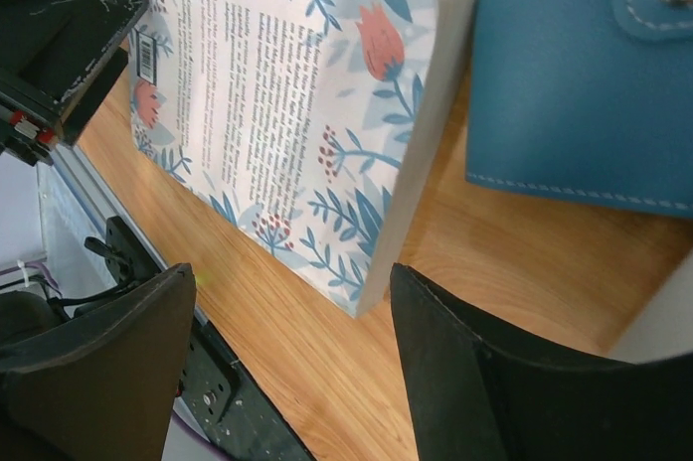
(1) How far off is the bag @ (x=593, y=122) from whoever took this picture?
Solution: 10.9 centimetres.
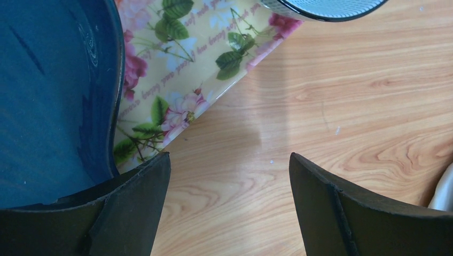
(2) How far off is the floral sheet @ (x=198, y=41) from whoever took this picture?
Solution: 13.5 centimetres.
